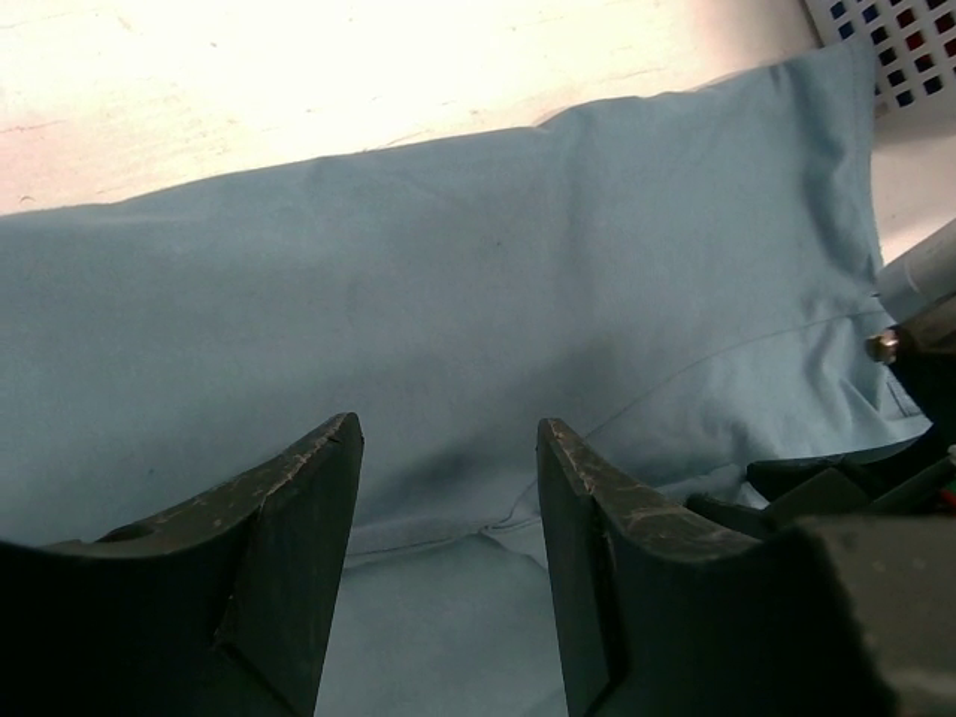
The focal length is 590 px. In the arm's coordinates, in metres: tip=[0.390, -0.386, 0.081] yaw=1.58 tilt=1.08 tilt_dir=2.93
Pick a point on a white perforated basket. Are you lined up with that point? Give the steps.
White perforated basket: pixel (911, 33)
Spot straight below the gripper: (388, 436)
Error right in the picture ≈ 0.213 m
Error up in the picture ≈ 0.176 m
Picture right, in the arm's axes = (cos(yaw), sin(yaw)) = (cos(1.58), sin(1.58)) = (-0.009, 1.000)
Picture up, in the arm's axes = (-sin(yaw), cos(yaw)) = (-1.000, -0.009)
Move = error right · picture right + error up · picture up = 0.213 · (-0.009, 1.000) + 0.176 · (-1.000, -0.009) = (-0.178, 0.211) m
Goal = tip + move = (0.390, -0.386) + (-0.178, 0.211) = (0.212, -0.175) m
Length of the move = √((-0.178)² + 0.211²) = 0.276 m
Lined up (within 0.02 m)? 0.276 ≥ 0.02, so no
